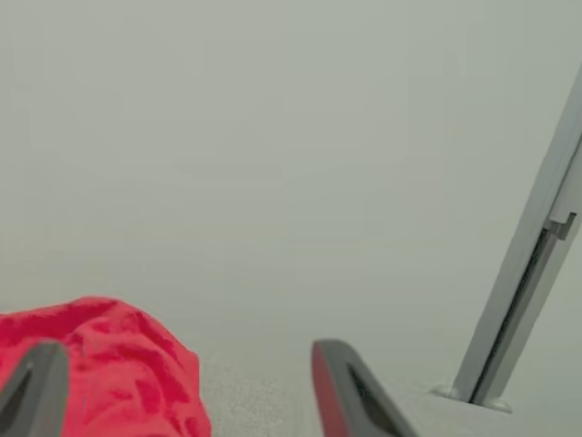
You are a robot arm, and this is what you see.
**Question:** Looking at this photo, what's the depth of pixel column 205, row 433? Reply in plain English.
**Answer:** Depth: 28.7 cm.

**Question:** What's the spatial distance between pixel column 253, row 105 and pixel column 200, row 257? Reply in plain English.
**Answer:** My estimate is 20.5 cm.

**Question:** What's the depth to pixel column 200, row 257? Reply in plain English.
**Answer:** Close to 82.3 cm.

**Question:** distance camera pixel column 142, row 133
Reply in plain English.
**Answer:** It's 79.0 cm away.

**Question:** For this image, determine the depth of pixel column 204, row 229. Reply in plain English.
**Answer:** Roughly 81.4 cm from the viewpoint.

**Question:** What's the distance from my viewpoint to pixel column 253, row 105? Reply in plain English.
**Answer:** Depth: 78.1 cm.

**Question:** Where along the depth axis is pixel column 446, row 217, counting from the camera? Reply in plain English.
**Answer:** Roughly 80.2 cm from the viewpoint.

